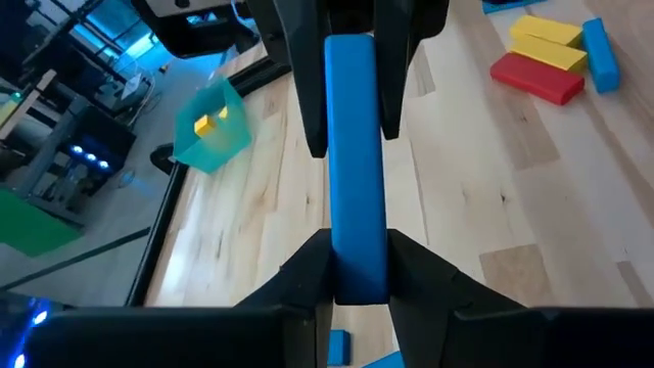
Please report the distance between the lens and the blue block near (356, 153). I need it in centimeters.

~9 centimeters

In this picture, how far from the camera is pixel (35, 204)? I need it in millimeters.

~2921 millimeters

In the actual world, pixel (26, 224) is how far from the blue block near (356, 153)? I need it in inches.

~158 inches

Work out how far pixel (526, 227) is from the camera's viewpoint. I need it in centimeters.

~28 centimeters

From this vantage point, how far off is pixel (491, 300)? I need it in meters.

~0.06 meters

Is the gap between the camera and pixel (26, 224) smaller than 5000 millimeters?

Yes

